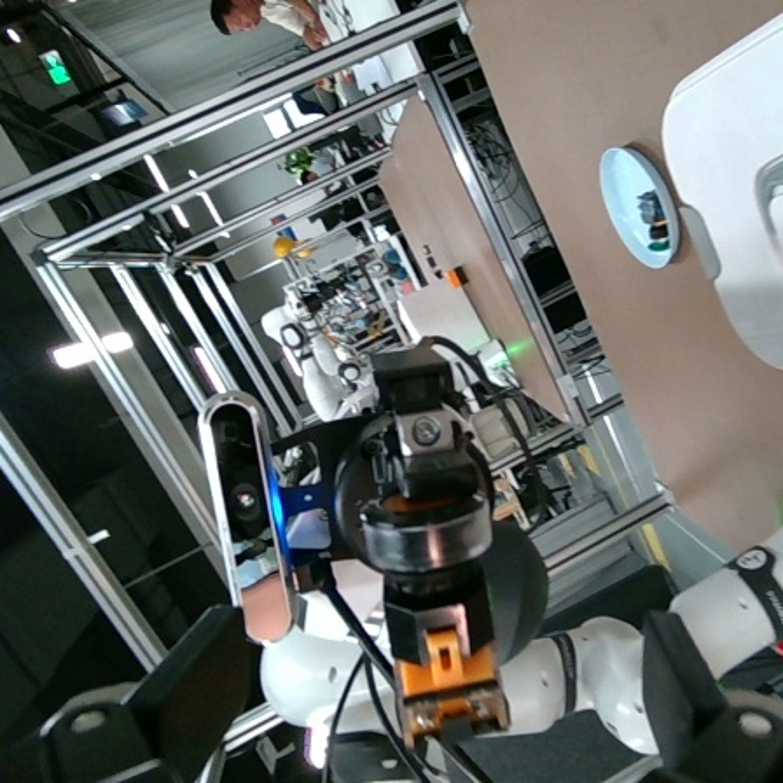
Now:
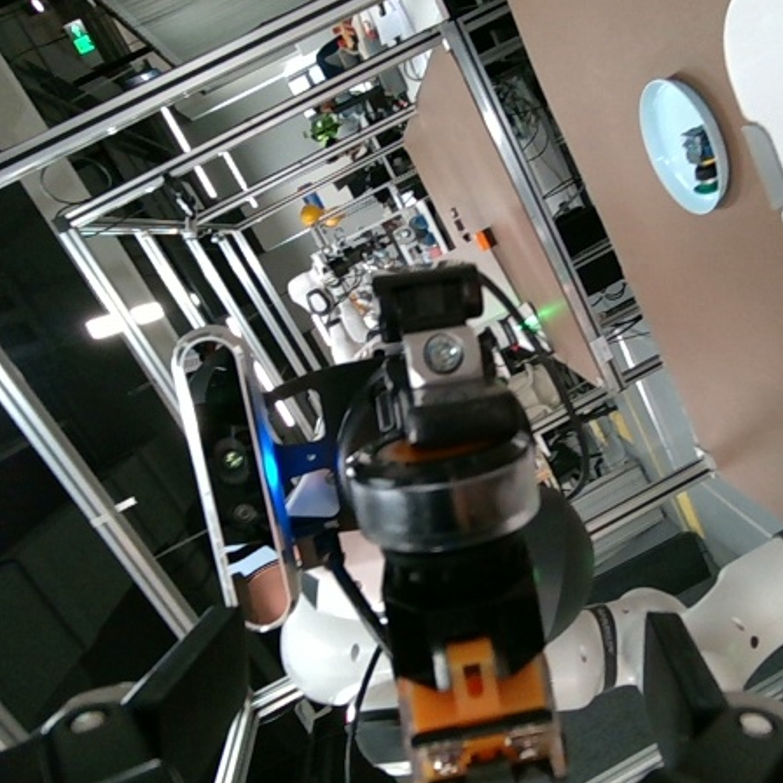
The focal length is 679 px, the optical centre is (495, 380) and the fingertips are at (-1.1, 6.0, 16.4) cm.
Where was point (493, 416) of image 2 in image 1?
[461, 480]
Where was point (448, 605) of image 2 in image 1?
[429, 608]
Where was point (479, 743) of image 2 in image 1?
[448, 704]
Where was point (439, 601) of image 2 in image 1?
[423, 605]
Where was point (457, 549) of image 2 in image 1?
[435, 570]
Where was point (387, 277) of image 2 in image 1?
[384, 371]
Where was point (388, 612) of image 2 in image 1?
[387, 614]
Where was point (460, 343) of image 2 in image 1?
[438, 424]
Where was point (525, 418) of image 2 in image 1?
[485, 474]
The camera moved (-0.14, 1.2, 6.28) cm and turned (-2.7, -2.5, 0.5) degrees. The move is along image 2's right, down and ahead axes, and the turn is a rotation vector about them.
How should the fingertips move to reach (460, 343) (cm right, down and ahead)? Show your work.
Match in image 1: (438, 424)
Lens distortion: small
Without the rotation = (438, 424) rotated by (2.7, 2.5, -0.5) degrees = (468, 392)
Parallax in y = 392 - 343 = 49 px
Pixels from centre = 392 - 380 = 12 px
Depth = (focal length * move down - pixels from centre * move ahead) / parallax = (679 * 1.2 - 12 * 6.28) / 49 = (814.8 - 75.36) / 49 = 739.44 / 49 = 15.1 cm
Right of the camera = (x - centre x) * depth / focal length = (460 - 495) * 15.1 / 679 = -0.8 cm
Down from the camera = (y - centre y) * depth / focal length = (343 - 380) * 15.1 / 679 = -0.8 cm
From the fingertips = (right, down, depth) - fingertips = (-0.8, -0.8, 15.1) - (-1.1, 6.0, 16.4) = (0.3, -6.8, -1.3) cm
Between the fingers? no
